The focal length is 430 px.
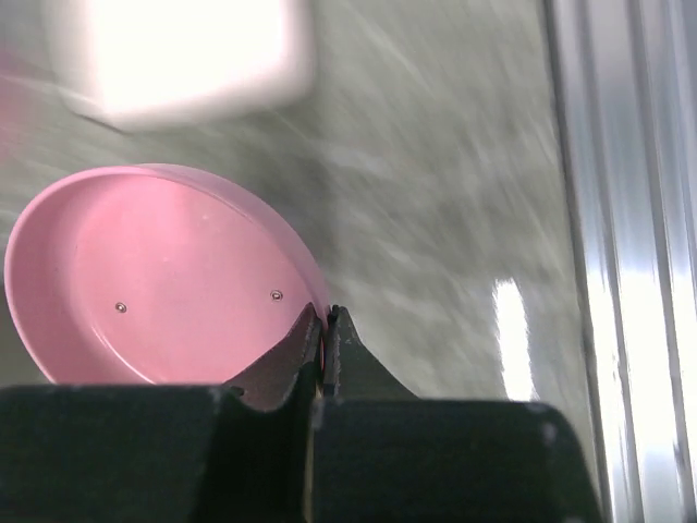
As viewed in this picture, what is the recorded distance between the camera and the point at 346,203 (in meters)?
0.292

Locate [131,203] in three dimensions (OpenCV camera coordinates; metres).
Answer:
(-0.075, -0.021, 0.147)

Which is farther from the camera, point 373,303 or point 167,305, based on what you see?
point 373,303

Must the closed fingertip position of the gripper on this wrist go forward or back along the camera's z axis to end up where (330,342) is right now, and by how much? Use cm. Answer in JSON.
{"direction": "back", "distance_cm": 3.6}

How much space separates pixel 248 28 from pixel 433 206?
0.577ft

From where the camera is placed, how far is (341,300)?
0.292 metres

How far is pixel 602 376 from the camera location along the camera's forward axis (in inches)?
10.56

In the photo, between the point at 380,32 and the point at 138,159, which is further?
the point at 138,159

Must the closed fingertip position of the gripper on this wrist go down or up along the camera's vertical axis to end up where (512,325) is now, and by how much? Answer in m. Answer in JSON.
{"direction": "down", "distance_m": 0.022}

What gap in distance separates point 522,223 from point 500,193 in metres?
0.024

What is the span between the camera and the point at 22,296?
145mm

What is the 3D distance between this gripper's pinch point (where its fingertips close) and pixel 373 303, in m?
0.142

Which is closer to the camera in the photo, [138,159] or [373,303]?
[373,303]

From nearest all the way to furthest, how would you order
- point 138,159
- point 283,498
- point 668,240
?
point 283,498 → point 668,240 → point 138,159

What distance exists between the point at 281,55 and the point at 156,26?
95 mm

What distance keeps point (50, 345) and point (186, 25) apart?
23.9 cm

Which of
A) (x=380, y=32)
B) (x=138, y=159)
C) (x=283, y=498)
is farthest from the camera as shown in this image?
(x=138, y=159)

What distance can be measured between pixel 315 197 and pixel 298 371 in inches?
8.59

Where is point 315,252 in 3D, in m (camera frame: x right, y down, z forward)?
(-0.022, -0.008, 0.295)

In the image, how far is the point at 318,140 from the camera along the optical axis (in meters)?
0.295

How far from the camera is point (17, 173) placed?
32.9cm

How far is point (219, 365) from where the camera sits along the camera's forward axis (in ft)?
0.557

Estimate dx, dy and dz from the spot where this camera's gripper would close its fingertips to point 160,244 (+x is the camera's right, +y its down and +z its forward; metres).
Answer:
(-0.062, -0.025, 0.006)

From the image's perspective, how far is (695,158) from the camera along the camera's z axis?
26.0cm

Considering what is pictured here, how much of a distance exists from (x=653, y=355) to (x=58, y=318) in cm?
32.0

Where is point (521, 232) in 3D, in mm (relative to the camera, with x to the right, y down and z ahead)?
(113, -21, 276)

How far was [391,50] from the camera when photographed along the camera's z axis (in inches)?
11.32
